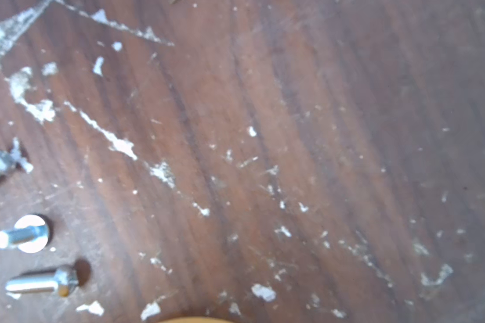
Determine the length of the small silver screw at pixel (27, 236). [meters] Roughly 0.017 metres at its longest.
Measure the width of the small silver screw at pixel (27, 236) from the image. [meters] Approximately 0.012 metres.
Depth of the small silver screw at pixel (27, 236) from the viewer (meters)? It's roughly 0.103 metres from the lens.
